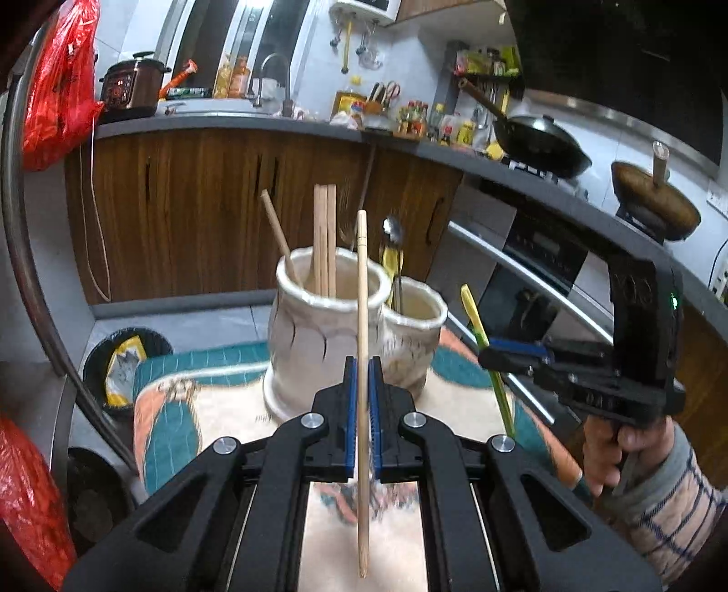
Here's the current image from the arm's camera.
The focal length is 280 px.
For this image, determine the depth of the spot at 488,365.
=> ~18.1 cm
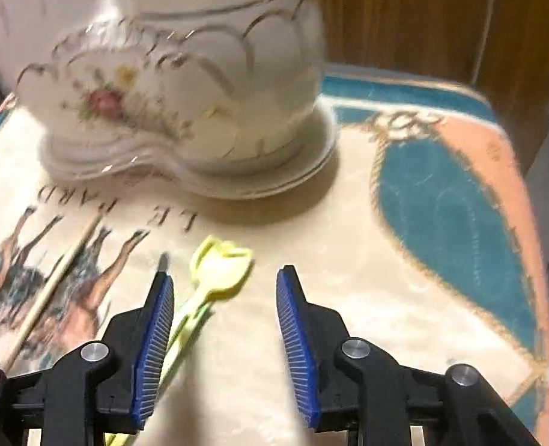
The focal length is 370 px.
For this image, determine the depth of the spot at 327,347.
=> ~8.8 cm
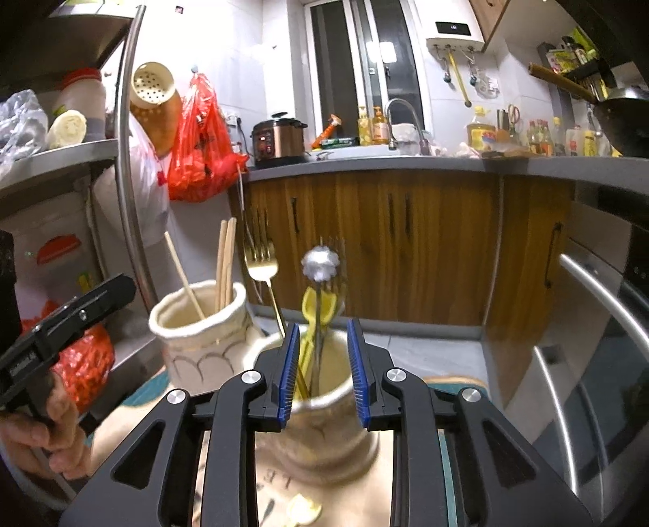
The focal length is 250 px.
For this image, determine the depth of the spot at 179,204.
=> ~87.9 cm
